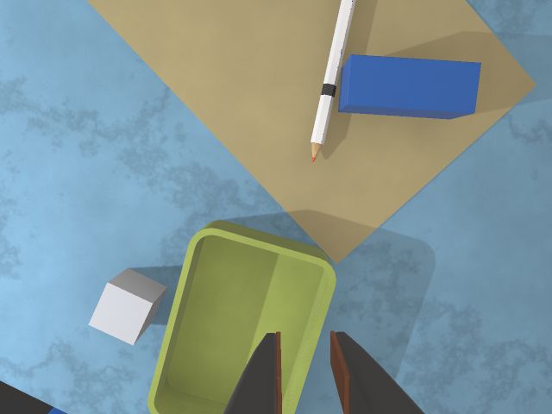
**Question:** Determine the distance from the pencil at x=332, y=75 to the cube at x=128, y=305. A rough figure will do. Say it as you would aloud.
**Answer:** twenty-two centimetres

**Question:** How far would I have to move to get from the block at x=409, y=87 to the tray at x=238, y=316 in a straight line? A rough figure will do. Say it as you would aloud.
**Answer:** twenty-one centimetres

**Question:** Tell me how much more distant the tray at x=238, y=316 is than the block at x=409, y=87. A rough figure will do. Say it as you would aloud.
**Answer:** six centimetres

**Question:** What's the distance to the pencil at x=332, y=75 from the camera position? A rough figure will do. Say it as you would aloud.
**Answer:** twenty-seven centimetres

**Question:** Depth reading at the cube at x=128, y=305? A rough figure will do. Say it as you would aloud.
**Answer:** twenty-seven centimetres

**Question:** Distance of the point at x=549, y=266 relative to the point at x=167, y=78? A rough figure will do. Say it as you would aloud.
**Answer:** thirty-three centimetres

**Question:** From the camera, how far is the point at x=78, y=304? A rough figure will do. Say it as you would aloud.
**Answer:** thirty-one centimetres

